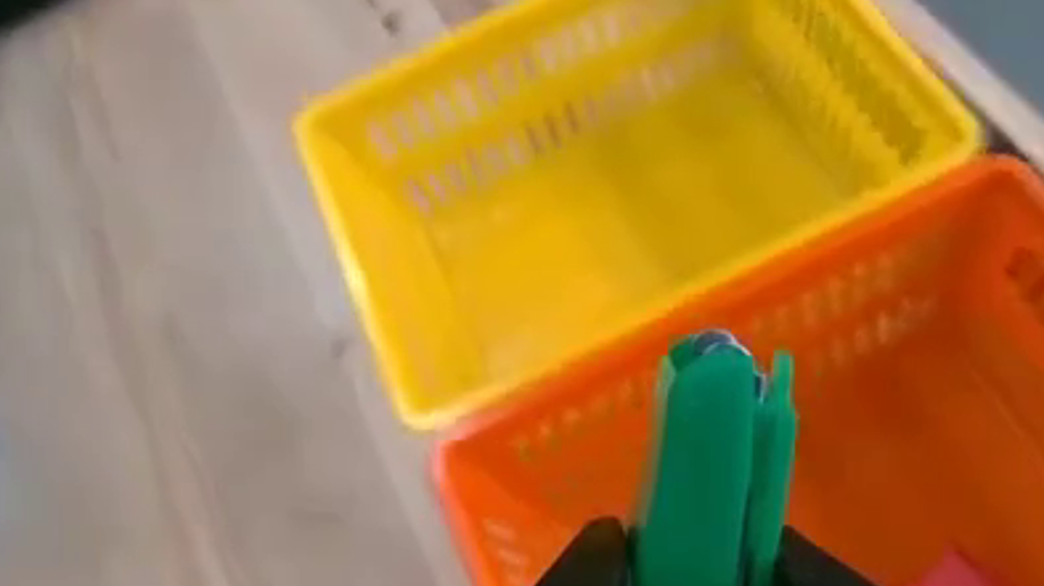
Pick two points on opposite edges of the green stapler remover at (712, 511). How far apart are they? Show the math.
Actual size ~ 1.5 cm
Edges: (643, 501), (782, 522)
Apparent size = sqrt((782 - 643)**2 + (522 - 501)**2) = 141 px
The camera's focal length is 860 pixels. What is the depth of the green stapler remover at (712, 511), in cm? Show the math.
Depth = focal length * actual size / apparent size = 860 * 1.5 / 141 = 9.1 cm
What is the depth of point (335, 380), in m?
0.274
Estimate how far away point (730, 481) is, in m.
0.088
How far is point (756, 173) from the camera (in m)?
0.272
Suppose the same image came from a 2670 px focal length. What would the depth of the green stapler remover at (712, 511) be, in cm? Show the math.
Depth = focal length * actual size / apparent size = 2670 * 1.5 / 141 = 28.4 cm
